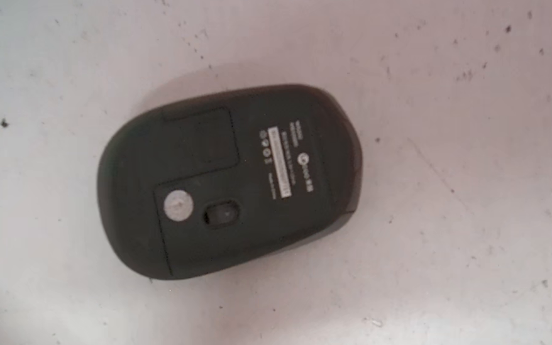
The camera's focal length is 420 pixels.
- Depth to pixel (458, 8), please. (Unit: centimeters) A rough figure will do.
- Approximately 19cm.
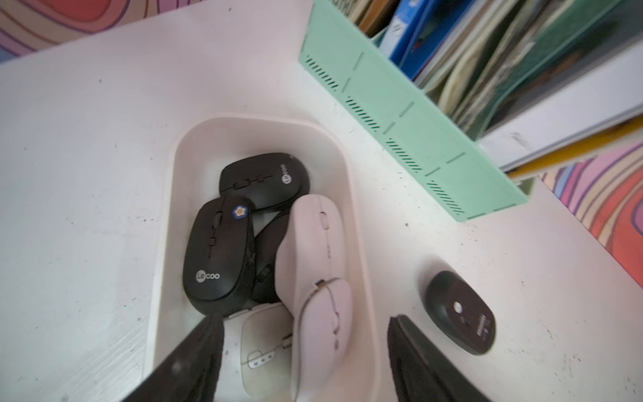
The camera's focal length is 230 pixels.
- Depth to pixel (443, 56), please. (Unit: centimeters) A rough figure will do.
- Approximately 28cm.
